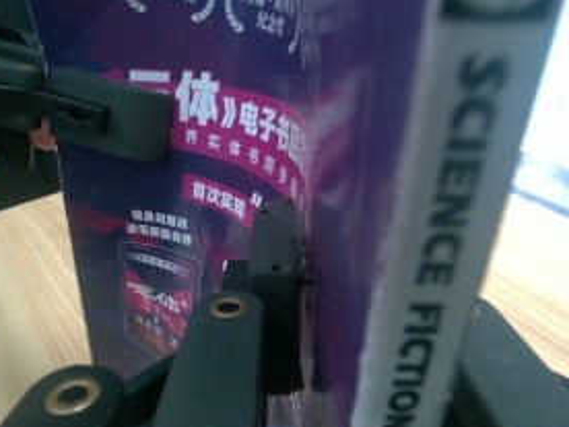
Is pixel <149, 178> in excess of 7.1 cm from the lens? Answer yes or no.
Yes
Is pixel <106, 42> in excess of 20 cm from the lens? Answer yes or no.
No
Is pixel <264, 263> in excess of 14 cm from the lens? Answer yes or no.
No
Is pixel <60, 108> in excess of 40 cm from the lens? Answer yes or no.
No
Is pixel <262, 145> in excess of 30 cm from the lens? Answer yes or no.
No
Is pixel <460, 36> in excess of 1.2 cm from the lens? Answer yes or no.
Yes
